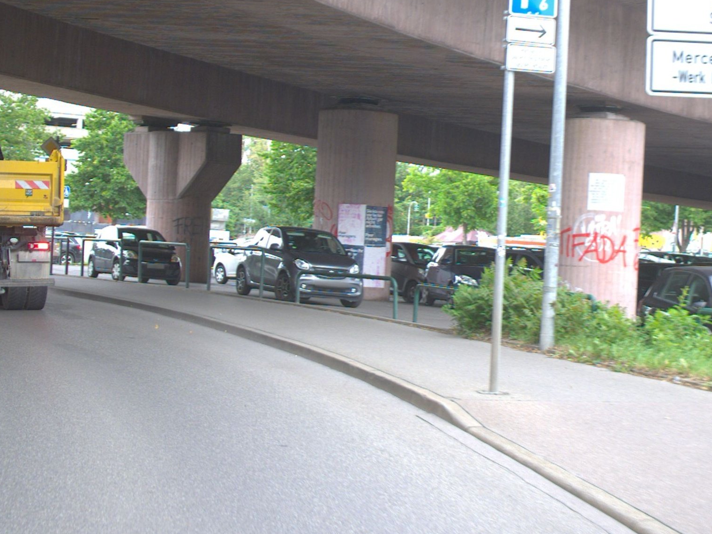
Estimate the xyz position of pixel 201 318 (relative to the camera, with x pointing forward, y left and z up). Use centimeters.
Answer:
(2522, 242, -79)

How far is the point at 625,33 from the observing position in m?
34.2

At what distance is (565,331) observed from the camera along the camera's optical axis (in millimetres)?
19446

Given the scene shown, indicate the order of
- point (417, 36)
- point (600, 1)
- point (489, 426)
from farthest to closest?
point (600, 1)
point (417, 36)
point (489, 426)

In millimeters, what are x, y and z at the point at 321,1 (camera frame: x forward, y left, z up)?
(26734, 570, 4386)

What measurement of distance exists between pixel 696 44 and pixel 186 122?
3342 cm

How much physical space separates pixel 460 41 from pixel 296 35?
337 centimetres

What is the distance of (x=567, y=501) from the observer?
29.5 feet

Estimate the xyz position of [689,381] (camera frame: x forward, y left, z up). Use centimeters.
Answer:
(1556, -324, -110)

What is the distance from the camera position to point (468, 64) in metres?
32.4

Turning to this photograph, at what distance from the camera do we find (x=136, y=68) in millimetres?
45177

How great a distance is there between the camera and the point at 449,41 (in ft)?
97.3

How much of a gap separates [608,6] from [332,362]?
18083mm

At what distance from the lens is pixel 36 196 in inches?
1028

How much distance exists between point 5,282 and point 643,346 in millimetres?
13404

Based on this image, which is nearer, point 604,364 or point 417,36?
point 604,364

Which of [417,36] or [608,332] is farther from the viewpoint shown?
[417,36]

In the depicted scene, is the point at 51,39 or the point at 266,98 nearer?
the point at 51,39

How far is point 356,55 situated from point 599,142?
230 inches

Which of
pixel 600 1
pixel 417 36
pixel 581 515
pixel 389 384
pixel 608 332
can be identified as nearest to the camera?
pixel 581 515

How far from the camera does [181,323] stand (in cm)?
2414

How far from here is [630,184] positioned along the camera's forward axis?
34.9m

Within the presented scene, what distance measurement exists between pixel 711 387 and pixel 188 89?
33515mm
